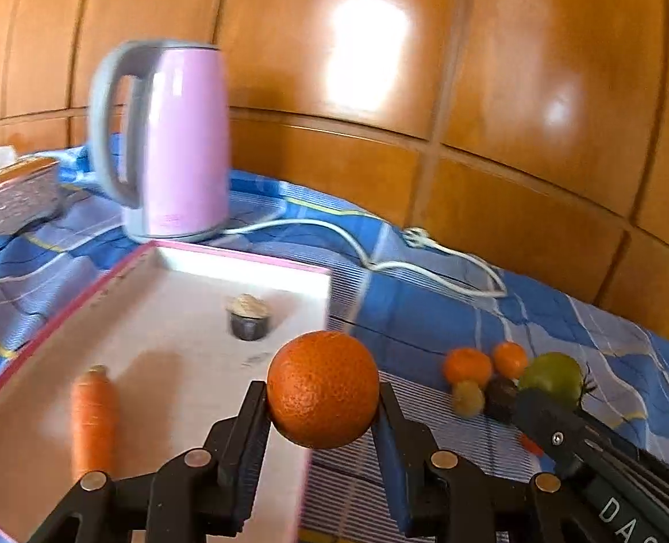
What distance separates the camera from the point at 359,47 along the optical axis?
0.465 meters

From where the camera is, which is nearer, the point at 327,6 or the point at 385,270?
the point at 385,270

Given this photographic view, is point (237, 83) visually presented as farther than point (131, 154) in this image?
Yes

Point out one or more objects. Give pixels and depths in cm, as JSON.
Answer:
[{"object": "orange", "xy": [323, 391], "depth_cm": 9.7}, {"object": "pink tray", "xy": [138, 358], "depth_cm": 22.2}]

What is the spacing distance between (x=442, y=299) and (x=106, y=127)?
40.4cm

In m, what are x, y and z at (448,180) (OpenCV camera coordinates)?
(0.179, -0.145, 0.526)

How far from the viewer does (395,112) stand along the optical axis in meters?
0.499

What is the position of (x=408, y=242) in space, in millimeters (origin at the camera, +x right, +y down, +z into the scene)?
(118, -47, 550)

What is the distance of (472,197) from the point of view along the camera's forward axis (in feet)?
1.721

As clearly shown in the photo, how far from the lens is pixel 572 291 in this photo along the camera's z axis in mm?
540

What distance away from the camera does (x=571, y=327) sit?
1.373 ft

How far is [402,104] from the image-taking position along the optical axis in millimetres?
491

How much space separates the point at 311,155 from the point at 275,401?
0.504 m

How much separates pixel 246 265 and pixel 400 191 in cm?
30.8

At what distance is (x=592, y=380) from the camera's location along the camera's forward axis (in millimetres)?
319

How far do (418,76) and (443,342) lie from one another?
391mm

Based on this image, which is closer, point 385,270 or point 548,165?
point 385,270

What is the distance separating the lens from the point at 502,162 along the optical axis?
491 millimetres
